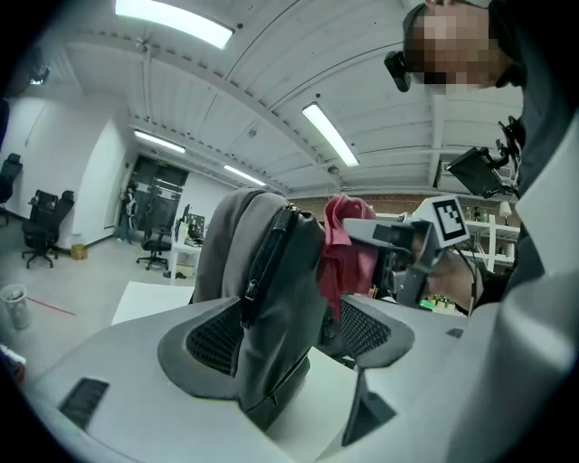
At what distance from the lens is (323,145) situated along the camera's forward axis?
7.296 ft

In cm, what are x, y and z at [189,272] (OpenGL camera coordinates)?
(-193.9, -77.8, -221.2)

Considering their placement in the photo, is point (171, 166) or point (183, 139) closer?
point (183, 139)

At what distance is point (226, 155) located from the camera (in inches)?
124.00

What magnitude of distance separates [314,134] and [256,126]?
103.7 centimetres

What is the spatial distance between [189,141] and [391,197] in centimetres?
484.5

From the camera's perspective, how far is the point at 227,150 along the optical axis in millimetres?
2941

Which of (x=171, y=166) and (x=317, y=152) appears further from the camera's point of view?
(x=171, y=166)

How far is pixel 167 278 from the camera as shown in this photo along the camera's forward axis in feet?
6.03

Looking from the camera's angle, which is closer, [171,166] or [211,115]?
[211,115]

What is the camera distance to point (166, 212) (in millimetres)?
3515

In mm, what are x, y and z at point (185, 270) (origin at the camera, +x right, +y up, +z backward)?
(-2000, -733, -2156)

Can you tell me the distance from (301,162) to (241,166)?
1.75 meters

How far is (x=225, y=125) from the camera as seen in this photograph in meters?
2.06

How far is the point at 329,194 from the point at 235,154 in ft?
8.81

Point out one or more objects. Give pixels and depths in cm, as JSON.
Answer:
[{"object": "cloth", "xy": [346, 248], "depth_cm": 14.7}]

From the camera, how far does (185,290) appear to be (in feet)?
1.81

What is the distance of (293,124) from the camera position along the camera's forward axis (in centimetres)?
187.6
